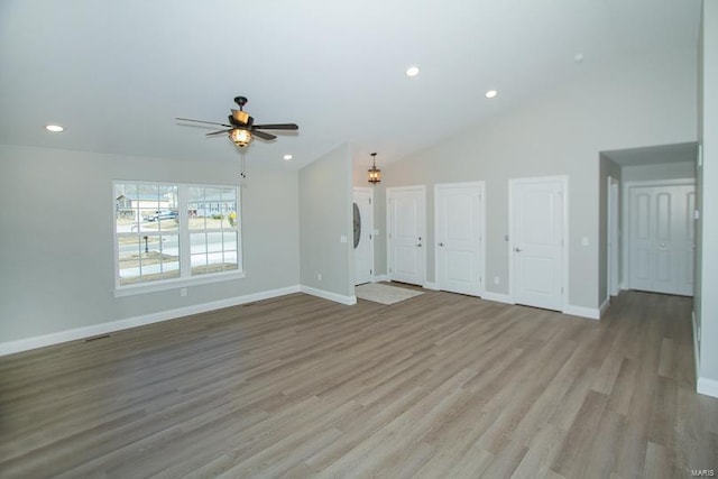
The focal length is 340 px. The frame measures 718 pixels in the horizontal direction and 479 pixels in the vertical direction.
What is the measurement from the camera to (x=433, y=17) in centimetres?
319

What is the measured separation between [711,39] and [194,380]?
213 inches

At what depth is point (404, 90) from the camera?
442 cm

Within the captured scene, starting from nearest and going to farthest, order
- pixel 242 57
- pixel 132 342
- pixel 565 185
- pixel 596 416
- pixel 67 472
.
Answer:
pixel 67 472
pixel 596 416
pixel 242 57
pixel 132 342
pixel 565 185

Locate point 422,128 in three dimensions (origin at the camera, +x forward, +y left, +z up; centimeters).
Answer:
(583, -108, 189)

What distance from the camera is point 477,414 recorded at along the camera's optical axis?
8.80 ft

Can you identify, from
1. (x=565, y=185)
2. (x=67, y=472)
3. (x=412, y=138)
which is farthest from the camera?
(x=412, y=138)

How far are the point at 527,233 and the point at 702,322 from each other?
2.89m

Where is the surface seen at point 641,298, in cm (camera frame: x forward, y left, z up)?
(613, -506, -107)

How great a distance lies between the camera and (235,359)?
380 centimetres

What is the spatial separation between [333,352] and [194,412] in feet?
5.13

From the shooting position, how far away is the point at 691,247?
6086mm

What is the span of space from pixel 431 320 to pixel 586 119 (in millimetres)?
3667

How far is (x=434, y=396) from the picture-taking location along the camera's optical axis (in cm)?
295

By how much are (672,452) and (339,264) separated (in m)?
4.65

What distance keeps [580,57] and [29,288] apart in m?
7.40

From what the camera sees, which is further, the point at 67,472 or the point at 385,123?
the point at 385,123

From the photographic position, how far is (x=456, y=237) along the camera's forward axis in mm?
6633

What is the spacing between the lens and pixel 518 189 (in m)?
5.72

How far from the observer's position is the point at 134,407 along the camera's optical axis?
2.87 meters

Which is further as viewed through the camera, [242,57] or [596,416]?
[242,57]

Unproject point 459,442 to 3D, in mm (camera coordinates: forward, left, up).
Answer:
(2359, -693, -1401)

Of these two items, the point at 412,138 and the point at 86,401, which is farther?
the point at 412,138
